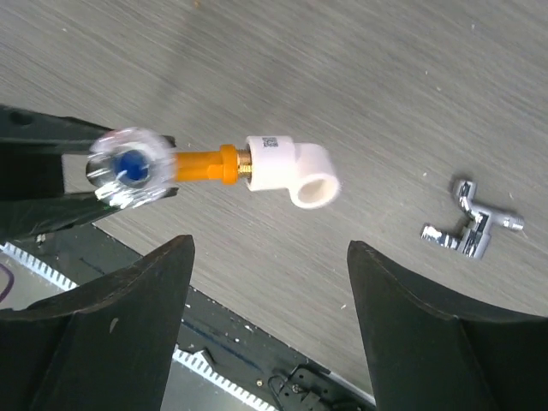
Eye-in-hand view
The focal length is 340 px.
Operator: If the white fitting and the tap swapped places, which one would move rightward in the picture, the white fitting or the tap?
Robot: the white fitting
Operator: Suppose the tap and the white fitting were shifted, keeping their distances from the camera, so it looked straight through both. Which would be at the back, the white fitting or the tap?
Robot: the tap
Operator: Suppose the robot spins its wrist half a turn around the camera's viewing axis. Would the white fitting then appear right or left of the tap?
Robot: right
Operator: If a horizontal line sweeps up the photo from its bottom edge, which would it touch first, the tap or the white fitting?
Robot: the tap
